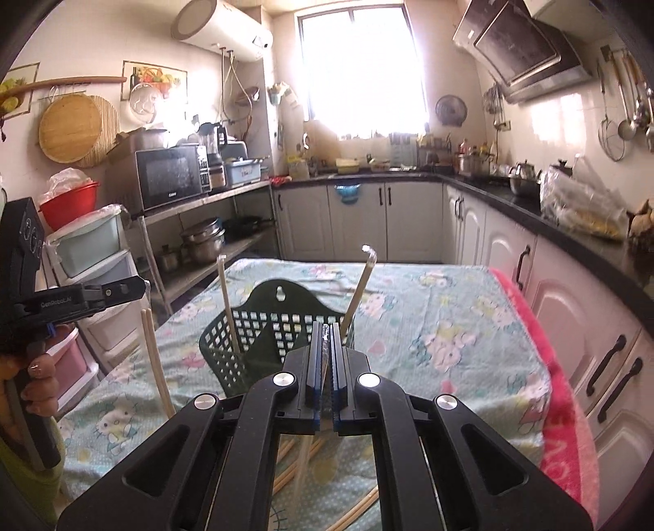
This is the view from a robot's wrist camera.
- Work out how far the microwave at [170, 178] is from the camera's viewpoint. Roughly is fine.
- approx. 0.93 meters
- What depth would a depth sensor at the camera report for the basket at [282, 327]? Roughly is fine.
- approx. 0.31 meters
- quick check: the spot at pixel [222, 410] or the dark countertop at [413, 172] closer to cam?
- the spot at pixel [222, 410]
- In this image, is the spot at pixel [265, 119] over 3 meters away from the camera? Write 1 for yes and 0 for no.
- 0
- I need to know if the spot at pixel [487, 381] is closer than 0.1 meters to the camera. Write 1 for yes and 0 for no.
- 0
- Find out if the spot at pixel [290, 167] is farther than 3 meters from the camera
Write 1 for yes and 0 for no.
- 0
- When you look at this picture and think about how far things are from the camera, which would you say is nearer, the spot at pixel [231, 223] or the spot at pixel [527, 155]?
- the spot at pixel [527, 155]
